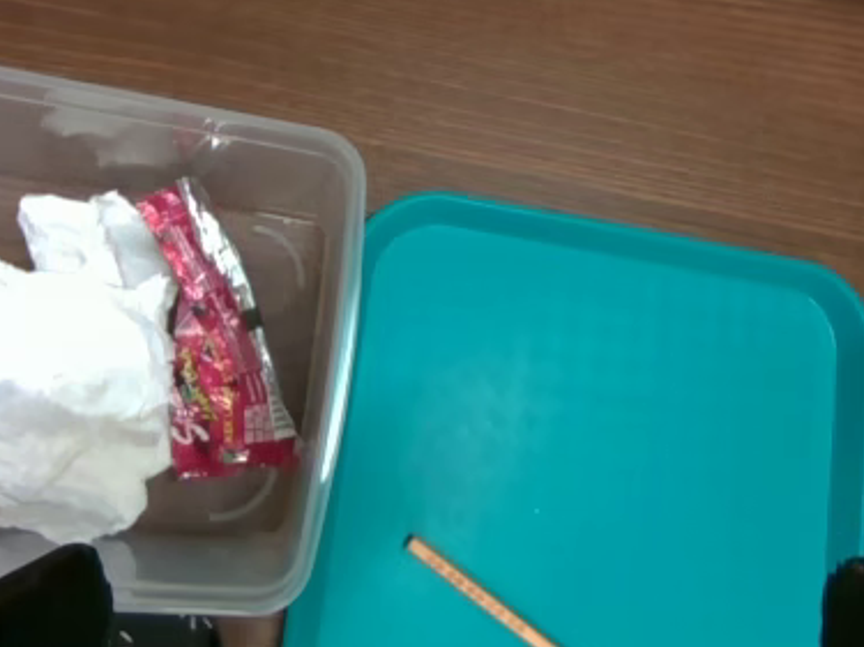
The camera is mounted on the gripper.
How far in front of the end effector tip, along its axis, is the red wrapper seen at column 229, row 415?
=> 22.4 cm
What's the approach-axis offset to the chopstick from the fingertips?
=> 21.5 cm
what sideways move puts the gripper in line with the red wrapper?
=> left: 11.2 cm
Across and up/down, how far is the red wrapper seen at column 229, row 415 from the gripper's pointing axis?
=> left: 11.2 cm and down: 12.1 cm
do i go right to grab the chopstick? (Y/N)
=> N
